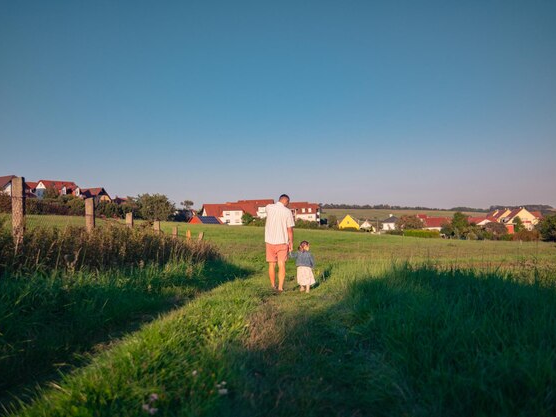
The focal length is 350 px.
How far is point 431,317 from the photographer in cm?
367

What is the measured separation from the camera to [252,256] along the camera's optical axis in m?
17.8

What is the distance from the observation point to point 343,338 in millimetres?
4052

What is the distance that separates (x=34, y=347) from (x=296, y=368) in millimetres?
2842

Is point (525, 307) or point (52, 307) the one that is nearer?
point (525, 307)

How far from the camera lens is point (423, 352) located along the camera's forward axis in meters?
3.08

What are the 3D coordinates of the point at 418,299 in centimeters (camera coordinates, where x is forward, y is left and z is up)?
(440, -176, -114)

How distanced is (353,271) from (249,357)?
5278 millimetres

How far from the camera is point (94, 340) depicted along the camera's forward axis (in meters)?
4.34

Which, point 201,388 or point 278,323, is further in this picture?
point 278,323

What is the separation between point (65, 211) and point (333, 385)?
8.42 meters

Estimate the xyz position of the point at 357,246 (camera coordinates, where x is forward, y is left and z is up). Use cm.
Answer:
(3461, -784, -378)

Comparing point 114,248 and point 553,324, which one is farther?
point 114,248

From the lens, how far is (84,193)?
252 feet

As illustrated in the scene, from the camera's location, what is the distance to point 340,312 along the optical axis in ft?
16.1

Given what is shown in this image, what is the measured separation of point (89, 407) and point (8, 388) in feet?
4.26

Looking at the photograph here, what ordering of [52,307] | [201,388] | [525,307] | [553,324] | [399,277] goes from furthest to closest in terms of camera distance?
[399,277] → [52,307] → [525,307] → [553,324] → [201,388]

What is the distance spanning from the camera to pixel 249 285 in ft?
27.7

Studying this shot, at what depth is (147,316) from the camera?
552 cm

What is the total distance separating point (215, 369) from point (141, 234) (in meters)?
7.62

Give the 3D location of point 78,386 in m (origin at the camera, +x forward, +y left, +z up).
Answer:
(2.70, 1.56, -1.39)

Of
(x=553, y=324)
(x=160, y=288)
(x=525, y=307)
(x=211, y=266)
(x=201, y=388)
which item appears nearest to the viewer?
(x=201, y=388)

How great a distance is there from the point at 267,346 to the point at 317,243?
34627mm
